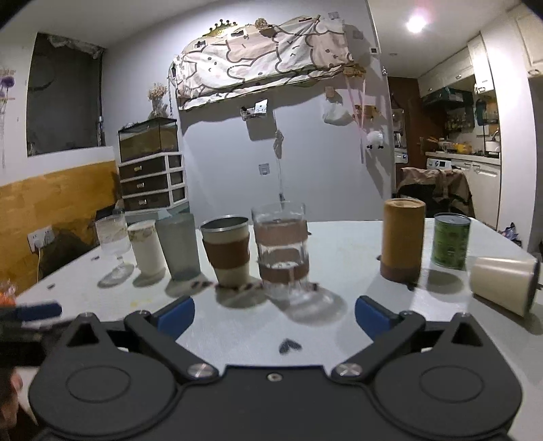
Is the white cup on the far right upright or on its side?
It is lying on its side.

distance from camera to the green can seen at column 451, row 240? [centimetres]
34.3 centimetres

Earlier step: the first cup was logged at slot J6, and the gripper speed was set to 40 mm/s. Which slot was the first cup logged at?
The first cup was logged at slot J6.

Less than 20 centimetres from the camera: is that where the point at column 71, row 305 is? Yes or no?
no

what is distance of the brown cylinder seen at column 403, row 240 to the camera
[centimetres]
33.0 centimetres

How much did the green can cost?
I can't tell the green can's cost from the photo.

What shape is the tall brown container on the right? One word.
Cylinder

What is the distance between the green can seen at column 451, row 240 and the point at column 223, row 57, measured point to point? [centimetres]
130.3 centimetres

